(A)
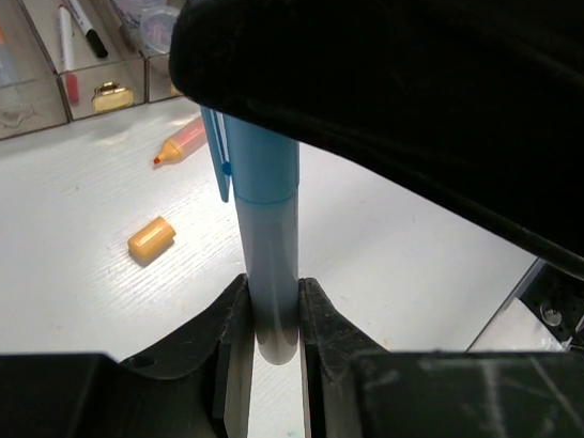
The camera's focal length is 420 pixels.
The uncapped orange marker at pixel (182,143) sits 43.2 cm from the camera.
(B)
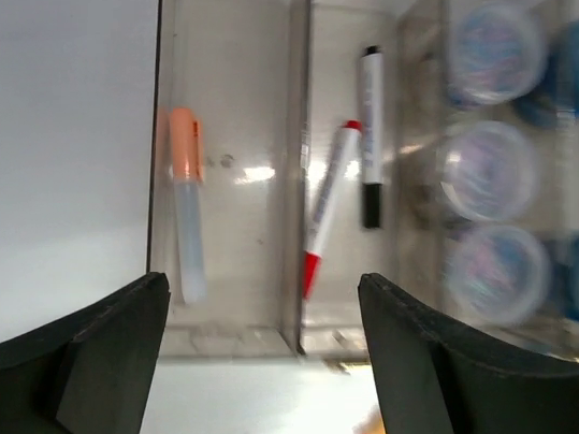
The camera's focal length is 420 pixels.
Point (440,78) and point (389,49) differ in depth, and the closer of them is point (440,78).
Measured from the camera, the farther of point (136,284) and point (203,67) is point (203,67).
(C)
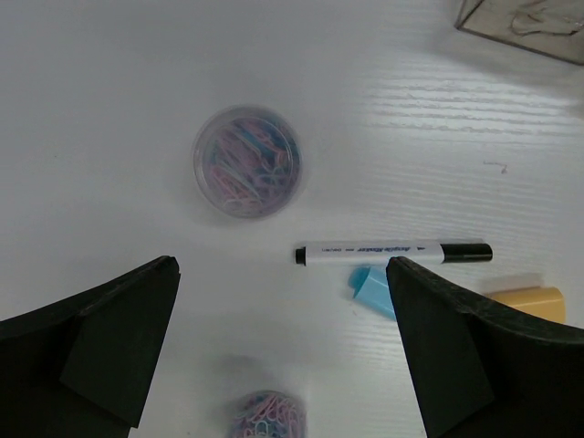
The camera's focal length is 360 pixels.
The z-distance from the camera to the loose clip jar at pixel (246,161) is 18.4 cm.
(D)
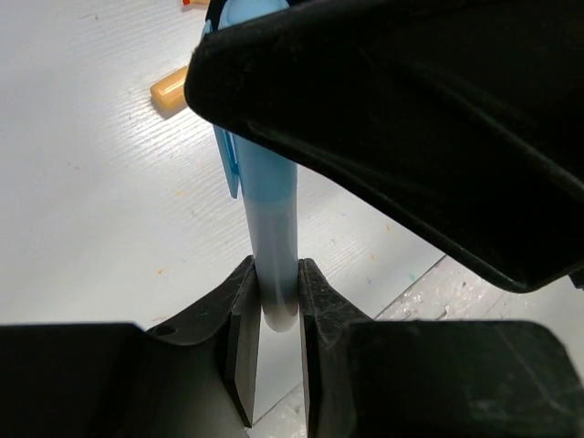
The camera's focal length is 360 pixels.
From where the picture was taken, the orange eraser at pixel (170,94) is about 30.0 cm away.
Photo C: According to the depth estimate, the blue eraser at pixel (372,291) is 21.9 cm from the camera.
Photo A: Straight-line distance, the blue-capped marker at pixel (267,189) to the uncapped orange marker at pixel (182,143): 35.9 cm.
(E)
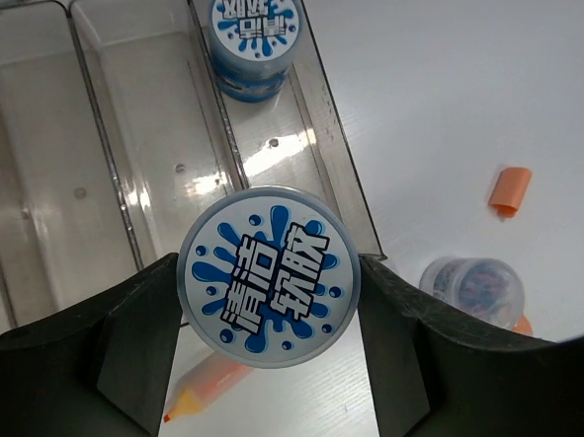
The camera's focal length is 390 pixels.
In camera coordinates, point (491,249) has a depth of 35.1 cm.
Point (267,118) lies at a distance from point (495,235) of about 23.0 cm.
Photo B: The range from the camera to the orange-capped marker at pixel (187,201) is 26.7 cm.
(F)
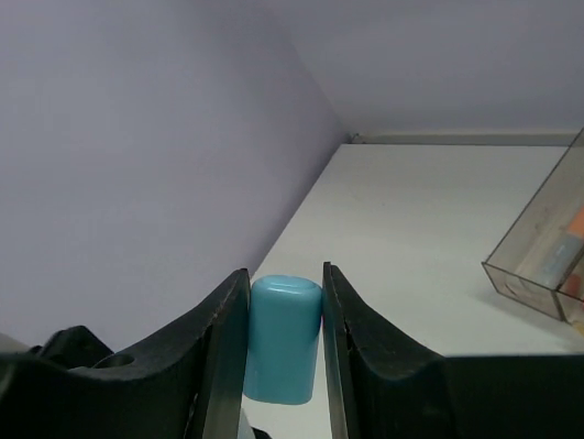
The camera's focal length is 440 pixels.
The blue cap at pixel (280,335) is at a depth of 13.1 cm.
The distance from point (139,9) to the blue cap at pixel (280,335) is 63.3 cm.
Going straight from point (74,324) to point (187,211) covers 23.3 cm.
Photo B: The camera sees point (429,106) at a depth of 25.9 cm.
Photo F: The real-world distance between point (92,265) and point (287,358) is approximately 56.9 cm.
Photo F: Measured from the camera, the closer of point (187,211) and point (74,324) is point (74,324).
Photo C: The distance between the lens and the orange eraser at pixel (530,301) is 21.3 cm.
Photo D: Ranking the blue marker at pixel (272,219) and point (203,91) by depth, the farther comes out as the blue marker at pixel (272,219).
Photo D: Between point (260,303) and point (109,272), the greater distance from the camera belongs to point (109,272).
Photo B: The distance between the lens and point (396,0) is 28.6 cm.
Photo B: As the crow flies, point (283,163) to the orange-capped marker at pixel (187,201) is 6.7 cm.
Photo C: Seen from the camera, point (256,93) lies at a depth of 22.5 cm.
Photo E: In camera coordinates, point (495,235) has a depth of 35.3 cm.
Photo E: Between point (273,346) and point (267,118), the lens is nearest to point (273,346).
